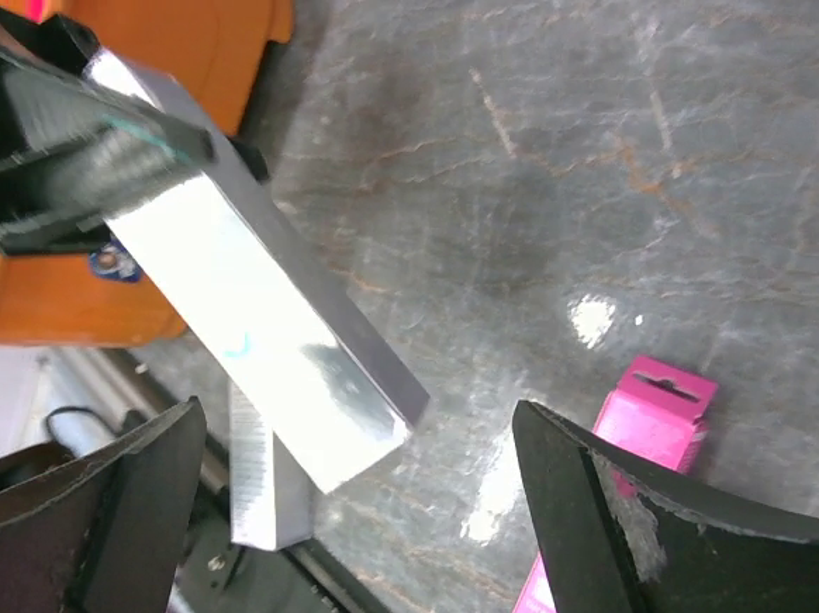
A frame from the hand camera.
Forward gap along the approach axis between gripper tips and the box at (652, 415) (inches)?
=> 2.0
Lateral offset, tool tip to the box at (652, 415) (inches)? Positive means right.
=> 5.1
